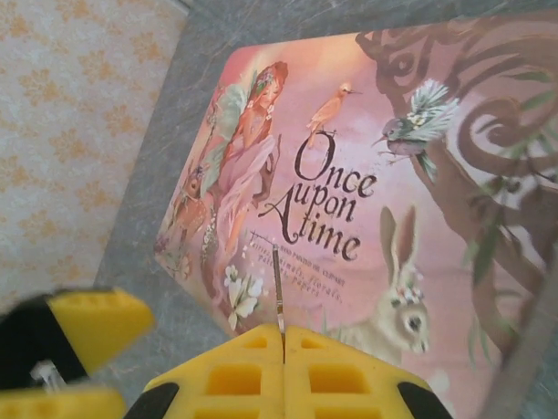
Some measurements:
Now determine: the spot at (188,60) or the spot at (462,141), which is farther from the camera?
The spot at (188,60).
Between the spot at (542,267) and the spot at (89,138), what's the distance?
Around 66.8 cm.
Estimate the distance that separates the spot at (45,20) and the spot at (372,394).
Around 69.5 cm.
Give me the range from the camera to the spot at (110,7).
Around 59.9 cm.
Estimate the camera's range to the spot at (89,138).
Around 61.7 cm.
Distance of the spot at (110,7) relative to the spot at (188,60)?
Around 17.6 cm.
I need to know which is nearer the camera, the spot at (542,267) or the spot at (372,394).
The spot at (372,394).
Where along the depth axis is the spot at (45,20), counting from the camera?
Around 55.0 cm.
